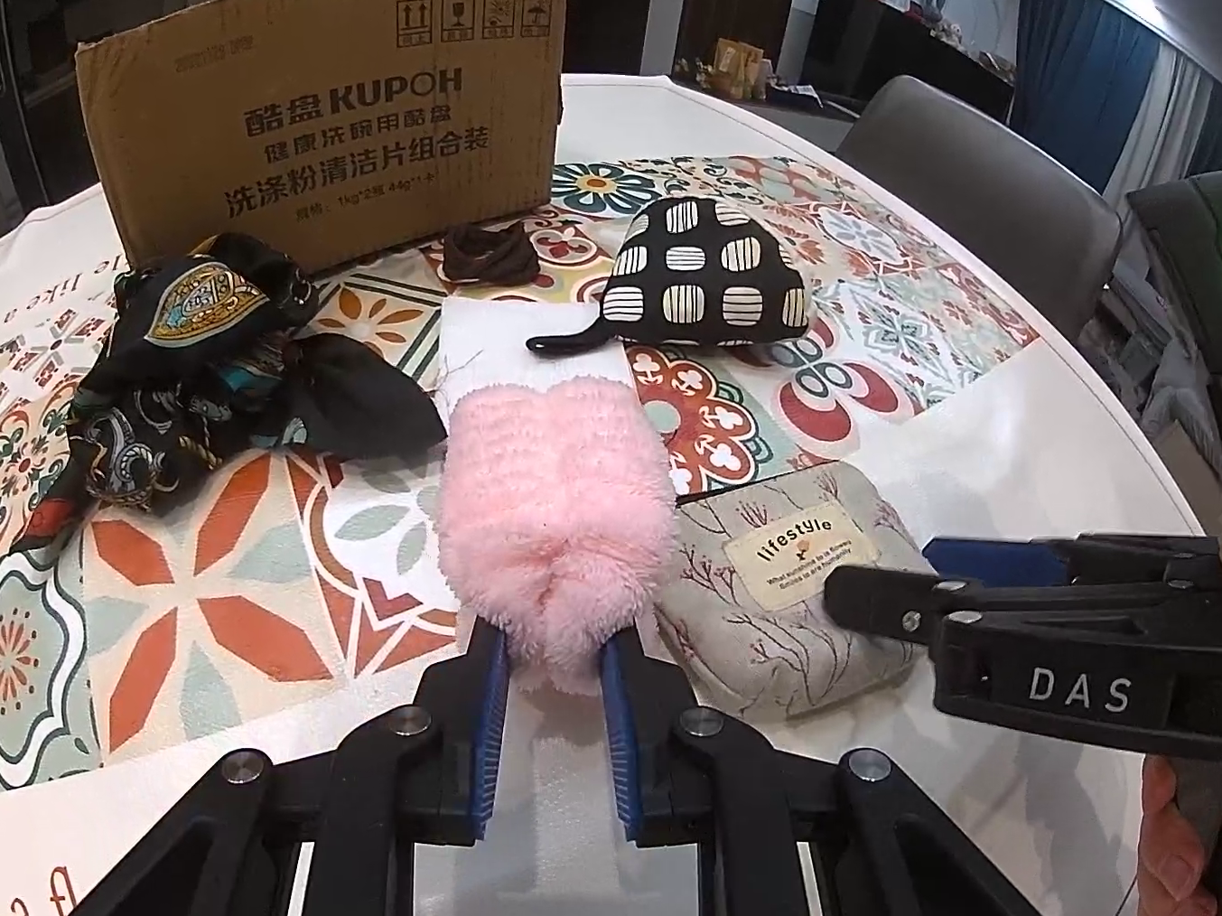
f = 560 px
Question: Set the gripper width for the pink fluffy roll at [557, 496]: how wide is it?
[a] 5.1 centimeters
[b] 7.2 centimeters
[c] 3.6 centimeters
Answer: a

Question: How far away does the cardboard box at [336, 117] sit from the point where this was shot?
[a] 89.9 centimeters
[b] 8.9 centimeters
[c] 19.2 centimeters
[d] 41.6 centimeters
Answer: c

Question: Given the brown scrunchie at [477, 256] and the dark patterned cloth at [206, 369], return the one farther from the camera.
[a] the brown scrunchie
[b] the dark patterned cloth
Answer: a

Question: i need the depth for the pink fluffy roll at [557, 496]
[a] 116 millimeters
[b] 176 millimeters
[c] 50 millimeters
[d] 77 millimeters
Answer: a

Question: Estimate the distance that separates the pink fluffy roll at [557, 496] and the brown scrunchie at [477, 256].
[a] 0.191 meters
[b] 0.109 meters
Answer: a

